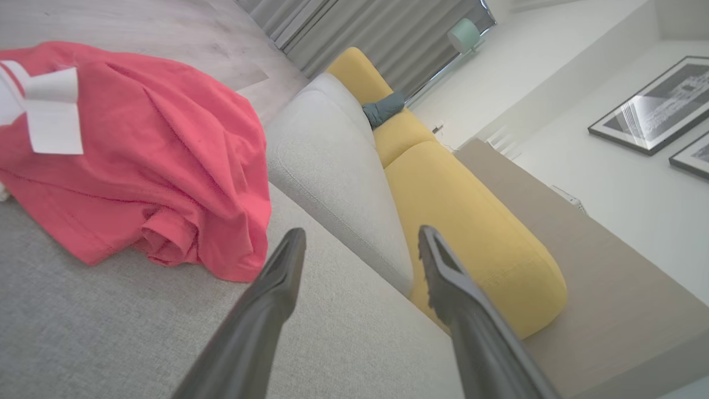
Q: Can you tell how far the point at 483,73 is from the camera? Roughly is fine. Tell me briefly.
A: The range from the camera to the point at 483,73 is 255 centimeters.
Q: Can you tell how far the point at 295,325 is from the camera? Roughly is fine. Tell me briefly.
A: The range from the camera to the point at 295,325 is 28 centimeters.
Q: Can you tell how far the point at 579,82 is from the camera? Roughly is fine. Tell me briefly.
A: The range from the camera to the point at 579,82 is 177 centimeters.
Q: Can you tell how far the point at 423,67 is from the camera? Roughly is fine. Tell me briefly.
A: The range from the camera to the point at 423,67 is 351 centimeters.
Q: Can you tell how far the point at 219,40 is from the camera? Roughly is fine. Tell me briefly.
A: The range from the camera to the point at 219,40 is 186 centimeters.
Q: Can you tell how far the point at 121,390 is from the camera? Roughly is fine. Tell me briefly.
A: The range from the camera to the point at 121,390 is 15 centimeters.
